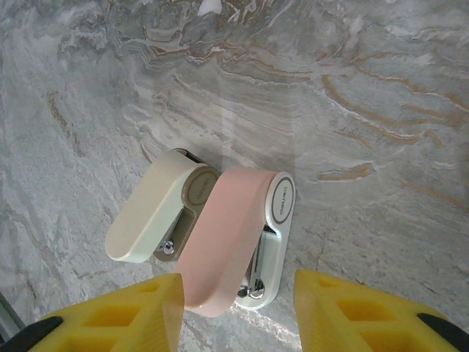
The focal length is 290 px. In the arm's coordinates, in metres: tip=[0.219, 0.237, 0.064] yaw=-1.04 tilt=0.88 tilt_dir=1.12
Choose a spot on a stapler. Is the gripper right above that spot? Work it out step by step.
Stapler: pixel (230, 262)
Going straight down, the gripper lands at: (296, 274)
Offset right in the image ≈ -0.009 m
Offset up in the image ≈ 0.006 m
Image right, in the arm's axes = (cos(yaw), sin(yaw)) = (cos(-1.04), sin(-1.04)) = (0.506, -0.862)
Image up, in the arm's axes = (-sin(yaw), cos(yaw)) = (0.862, 0.506)
Move = offset right × image right + offset up × image up = -0.009 × (0.506, -0.862) + 0.006 × (0.862, 0.506) = (0.001, 0.011) m
Goal = tip + move = (0.219, 0.237) + (0.001, 0.011) = (0.220, 0.248) m
Length of the move = √(0.001² + 0.011²) = 0.011 m
Lined up (within 0.02 m)? 0.011 < 0.02, so yes
